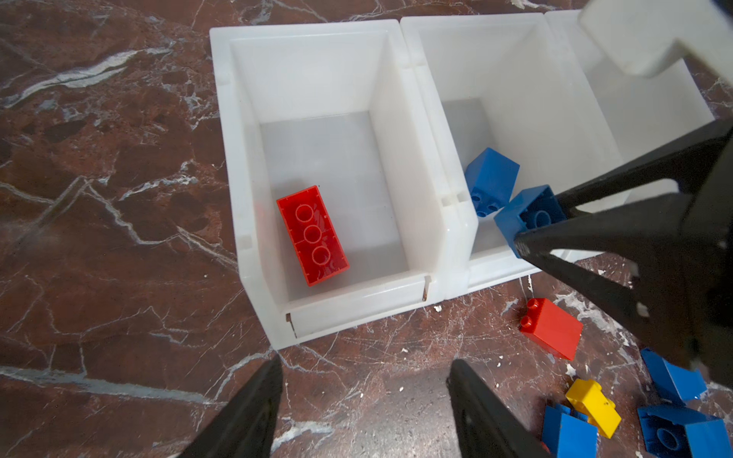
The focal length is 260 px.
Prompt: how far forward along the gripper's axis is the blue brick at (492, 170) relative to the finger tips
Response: 147 millimetres

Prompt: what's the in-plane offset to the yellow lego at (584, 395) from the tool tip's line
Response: right: 177 millimetres, down: 116 millimetres

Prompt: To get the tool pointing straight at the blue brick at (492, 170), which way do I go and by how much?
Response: right: 108 millimetres, up: 32 millimetres

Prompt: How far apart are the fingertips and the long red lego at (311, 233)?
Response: 116 millimetres

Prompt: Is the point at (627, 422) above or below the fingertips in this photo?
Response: below

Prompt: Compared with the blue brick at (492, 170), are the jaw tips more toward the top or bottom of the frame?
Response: bottom

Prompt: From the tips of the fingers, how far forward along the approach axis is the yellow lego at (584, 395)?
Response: 64 millimetres

